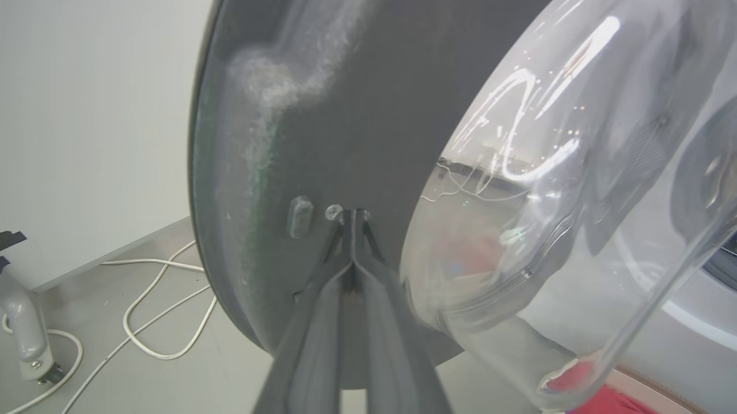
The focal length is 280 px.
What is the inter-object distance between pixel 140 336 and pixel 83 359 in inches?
4.60

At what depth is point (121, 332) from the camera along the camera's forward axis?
62.9 centimetres

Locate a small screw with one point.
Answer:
(333, 211)

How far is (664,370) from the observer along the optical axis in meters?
0.443

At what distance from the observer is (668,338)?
419 millimetres

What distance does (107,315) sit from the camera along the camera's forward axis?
26.14 inches

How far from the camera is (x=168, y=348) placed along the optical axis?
595 mm

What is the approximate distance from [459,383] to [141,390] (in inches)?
24.45

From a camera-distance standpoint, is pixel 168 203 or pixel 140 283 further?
pixel 168 203

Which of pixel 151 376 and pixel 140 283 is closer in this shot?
pixel 151 376

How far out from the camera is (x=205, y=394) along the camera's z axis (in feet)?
1.714

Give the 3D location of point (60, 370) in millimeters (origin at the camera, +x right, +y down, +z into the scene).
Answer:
(-637, 357, 542)

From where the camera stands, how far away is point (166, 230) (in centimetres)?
90.8

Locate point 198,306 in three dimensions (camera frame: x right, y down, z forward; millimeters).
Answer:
(-410, 263, 682)

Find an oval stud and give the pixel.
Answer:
[300,217]

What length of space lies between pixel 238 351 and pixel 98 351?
318mm

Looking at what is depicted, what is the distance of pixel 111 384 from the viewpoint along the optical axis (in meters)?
0.534

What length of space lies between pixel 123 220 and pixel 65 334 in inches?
12.58
